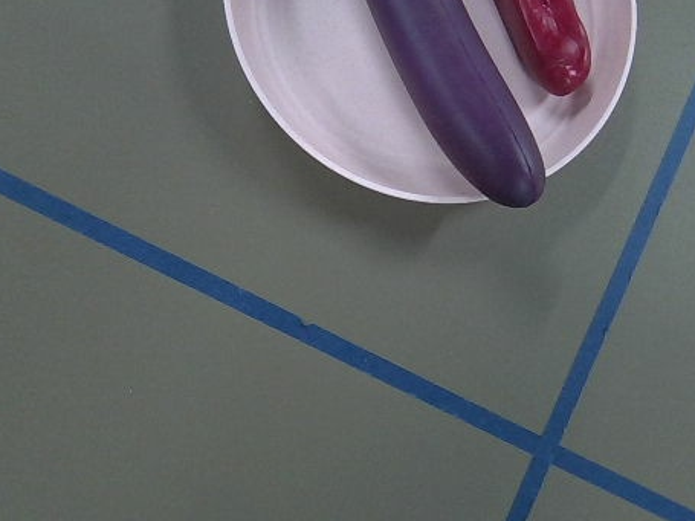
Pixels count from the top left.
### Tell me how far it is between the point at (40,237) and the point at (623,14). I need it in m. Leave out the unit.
0.295

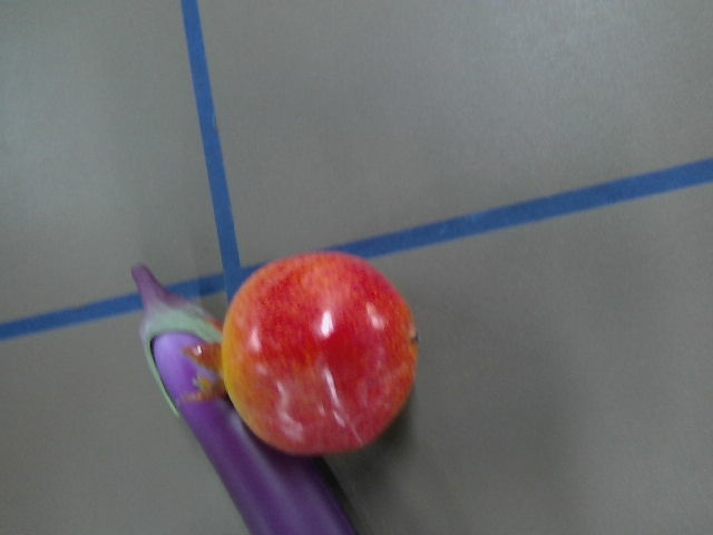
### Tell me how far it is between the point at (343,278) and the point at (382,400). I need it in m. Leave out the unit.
0.048

